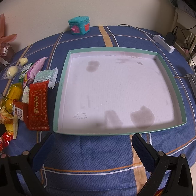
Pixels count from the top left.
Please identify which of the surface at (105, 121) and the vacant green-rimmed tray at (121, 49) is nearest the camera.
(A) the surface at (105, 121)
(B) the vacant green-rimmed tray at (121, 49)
(A) the surface at (105, 121)
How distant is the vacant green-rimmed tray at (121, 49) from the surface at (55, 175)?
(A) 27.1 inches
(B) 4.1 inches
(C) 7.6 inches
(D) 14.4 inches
(D) 14.4 inches
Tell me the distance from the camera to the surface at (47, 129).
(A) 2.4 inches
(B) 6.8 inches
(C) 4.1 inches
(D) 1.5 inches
(B) 6.8 inches
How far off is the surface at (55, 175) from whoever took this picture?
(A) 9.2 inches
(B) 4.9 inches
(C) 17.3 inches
(B) 4.9 inches
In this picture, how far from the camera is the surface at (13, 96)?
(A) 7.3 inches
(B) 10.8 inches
(A) 7.3 inches
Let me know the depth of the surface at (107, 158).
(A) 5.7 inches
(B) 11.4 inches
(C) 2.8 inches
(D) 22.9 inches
(A) 5.7 inches
